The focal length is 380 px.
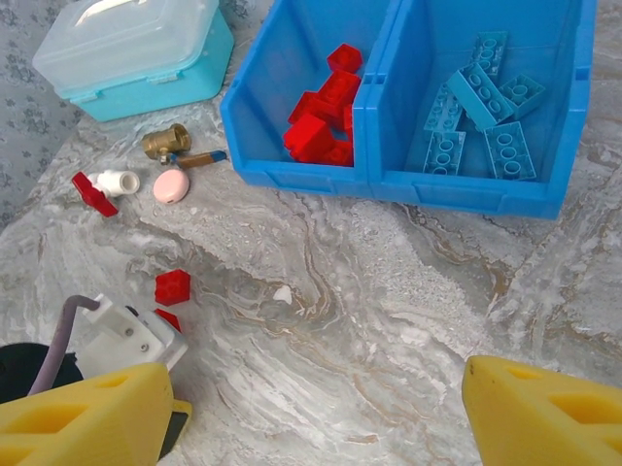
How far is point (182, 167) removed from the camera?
51.4cm

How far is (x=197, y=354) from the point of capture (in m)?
0.386

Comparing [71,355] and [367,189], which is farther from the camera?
[367,189]

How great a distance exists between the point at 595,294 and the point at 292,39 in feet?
1.321

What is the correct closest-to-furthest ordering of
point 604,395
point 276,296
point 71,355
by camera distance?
point 604,395 → point 71,355 → point 276,296

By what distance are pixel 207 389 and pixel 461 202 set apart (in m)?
0.293

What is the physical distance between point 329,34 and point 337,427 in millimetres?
446

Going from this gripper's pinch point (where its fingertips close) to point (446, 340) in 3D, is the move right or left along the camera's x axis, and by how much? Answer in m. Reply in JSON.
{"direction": "right", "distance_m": 0.110}

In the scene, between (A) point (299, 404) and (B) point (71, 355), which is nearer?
(B) point (71, 355)

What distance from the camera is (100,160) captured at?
602 millimetres

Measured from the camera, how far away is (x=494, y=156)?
0.353 m

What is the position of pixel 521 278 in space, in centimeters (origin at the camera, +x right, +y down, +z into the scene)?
(17.5, 3.7, 31.5)

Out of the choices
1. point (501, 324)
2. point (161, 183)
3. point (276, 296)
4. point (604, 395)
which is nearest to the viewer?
point (604, 395)

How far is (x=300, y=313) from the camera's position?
1.211 feet

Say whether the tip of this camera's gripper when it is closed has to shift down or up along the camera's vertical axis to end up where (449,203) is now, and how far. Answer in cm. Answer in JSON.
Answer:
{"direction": "up", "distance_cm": 6.2}

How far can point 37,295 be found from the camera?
509 mm

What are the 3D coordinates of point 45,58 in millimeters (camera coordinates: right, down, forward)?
(-388, -254, 546)

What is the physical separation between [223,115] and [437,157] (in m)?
0.215

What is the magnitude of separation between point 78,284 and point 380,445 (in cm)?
42.1

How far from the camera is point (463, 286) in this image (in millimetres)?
328

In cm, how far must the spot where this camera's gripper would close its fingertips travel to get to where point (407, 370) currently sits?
24.6

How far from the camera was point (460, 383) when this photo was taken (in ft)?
0.971

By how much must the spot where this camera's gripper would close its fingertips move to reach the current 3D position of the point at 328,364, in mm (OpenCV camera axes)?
(14, 82, 244)

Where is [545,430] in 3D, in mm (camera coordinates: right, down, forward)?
(39, 33, 63)

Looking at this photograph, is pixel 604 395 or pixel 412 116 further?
pixel 412 116

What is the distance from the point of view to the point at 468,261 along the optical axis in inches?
13.23

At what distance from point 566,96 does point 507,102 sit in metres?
0.098
